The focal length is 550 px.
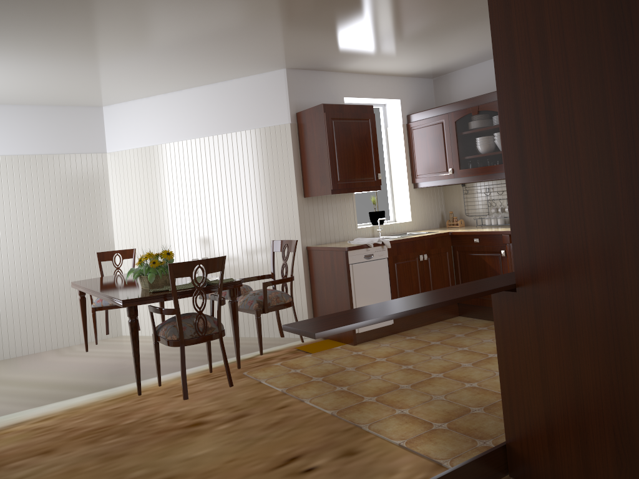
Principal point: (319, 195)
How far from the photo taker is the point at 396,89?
576 cm

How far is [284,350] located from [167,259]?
5.21ft

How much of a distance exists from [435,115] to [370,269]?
70.2 inches

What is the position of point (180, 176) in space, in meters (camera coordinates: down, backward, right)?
(-0.19, -5.51, -1.39)

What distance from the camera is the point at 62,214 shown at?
18.4ft

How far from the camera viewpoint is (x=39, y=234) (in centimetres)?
548

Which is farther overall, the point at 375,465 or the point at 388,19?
the point at 388,19

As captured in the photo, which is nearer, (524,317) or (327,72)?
(524,317)

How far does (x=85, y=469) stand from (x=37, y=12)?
2507 millimetres

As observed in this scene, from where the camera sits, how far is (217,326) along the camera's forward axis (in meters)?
3.16

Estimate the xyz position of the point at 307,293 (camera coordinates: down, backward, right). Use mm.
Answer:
(886, -4983, -110)

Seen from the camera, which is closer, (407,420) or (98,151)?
(407,420)

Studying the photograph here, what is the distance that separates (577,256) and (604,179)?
0.94 feet

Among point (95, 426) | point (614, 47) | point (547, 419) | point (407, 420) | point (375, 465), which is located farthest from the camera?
point (95, 426)

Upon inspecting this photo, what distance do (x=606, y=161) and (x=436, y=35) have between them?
285 cm

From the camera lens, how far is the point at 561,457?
80.6 inches

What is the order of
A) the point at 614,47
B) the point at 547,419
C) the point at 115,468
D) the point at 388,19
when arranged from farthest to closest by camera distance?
the point at 388,19 → the point at 115,468 → the point at 547,419 → the point at 614,47

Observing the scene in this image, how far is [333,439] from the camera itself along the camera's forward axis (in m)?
2.79

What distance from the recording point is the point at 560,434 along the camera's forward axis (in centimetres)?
204

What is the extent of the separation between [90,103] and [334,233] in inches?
113

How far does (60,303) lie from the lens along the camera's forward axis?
5551 mm

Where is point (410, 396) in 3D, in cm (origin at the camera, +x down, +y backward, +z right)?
(119, -325, 54)

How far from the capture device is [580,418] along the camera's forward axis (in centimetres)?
197
